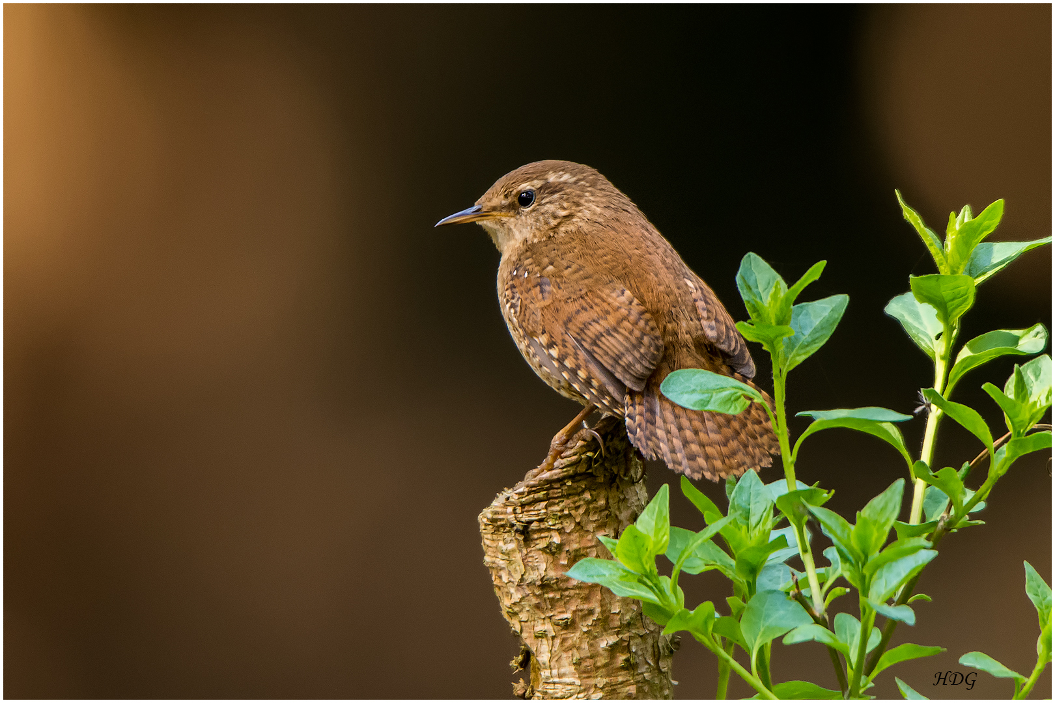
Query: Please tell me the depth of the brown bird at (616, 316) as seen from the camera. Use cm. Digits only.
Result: 24.6
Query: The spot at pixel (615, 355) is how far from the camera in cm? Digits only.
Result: 24.0
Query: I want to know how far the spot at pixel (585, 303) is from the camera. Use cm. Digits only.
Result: 25.3
